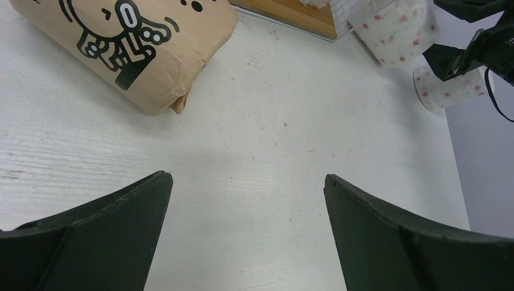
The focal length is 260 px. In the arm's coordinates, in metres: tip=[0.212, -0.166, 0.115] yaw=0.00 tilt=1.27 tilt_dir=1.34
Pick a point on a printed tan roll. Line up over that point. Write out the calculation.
Printed tan roll: pixel (146, 42)
Going straight down, the gripper lands at: (178, 196)
Gap right in the image: about -0.060 m
Gap up in the image: about 0.078 m
Image right, in the arm's axes = (cos(yaw), sin(yaw)) = (cos(0.00), sin(0.00)) = (1.000, 0.000)
Image up, in the arm's axes = (-sin(yaw), cos(yaw)) = (0.000, 1.000)
Move = gap right * image right + gap up * image up = -0.060 * (1.000, 0.000) + 0.078 * (0.000, 1.000) = (-0.060, 0.078) m
Target = tip + move = (0.212, -0.166) + (-0.060, 0.078) = (0.152, -0.088) m
Length of the move = sqrt((-0.060)^2 + 0.078^2) = 0.098 m
Lined up before the move (within 0.02 m)? 0.098 >= 0.02, so no
